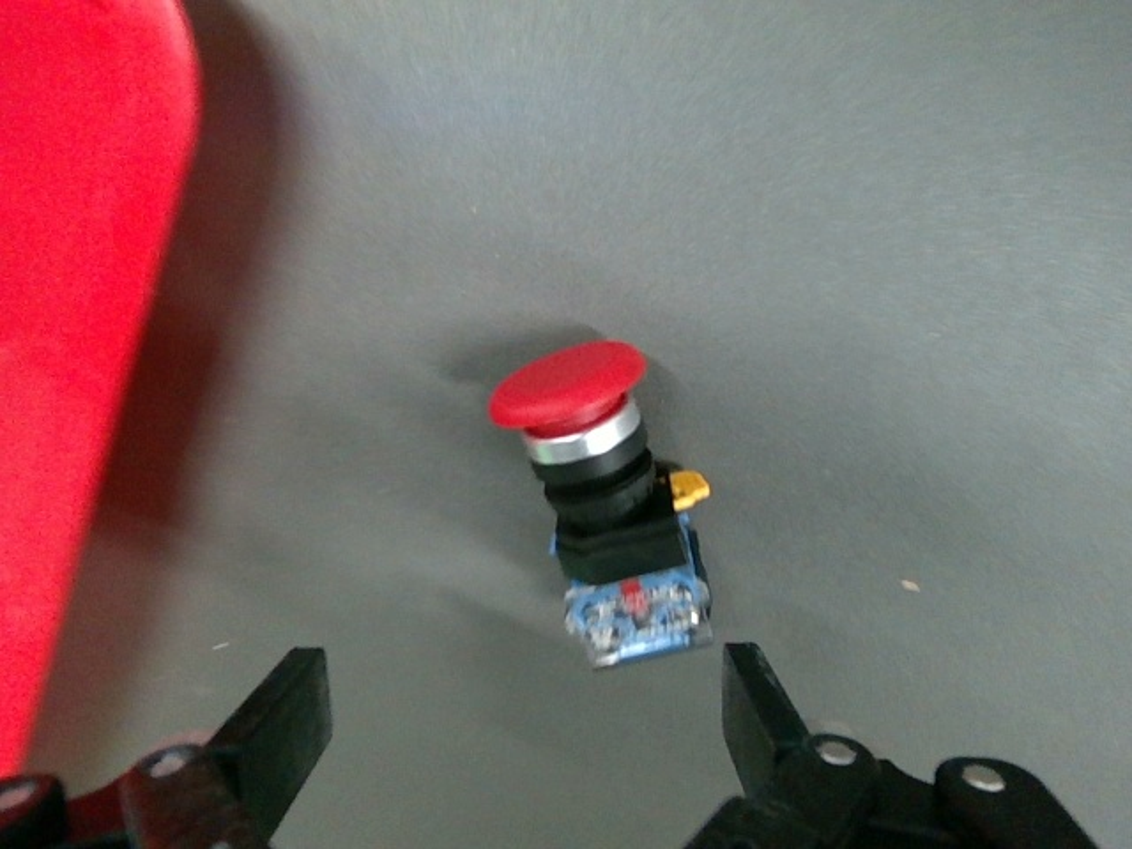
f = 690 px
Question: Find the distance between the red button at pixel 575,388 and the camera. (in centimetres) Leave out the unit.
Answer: 15.4

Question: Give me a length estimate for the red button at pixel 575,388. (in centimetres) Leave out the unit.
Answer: 3.9

